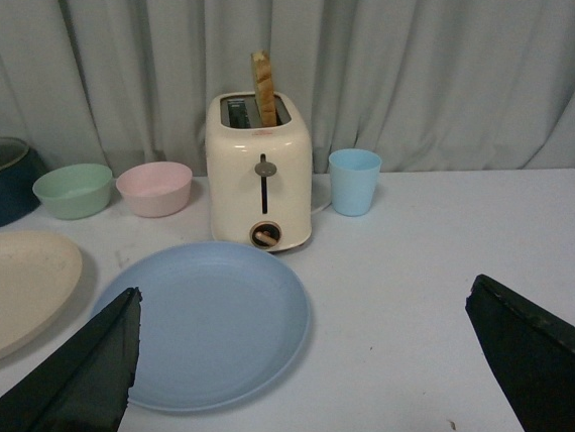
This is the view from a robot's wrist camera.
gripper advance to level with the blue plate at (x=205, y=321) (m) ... 0.230
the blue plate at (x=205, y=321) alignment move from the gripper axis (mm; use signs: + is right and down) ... [-63, 258]
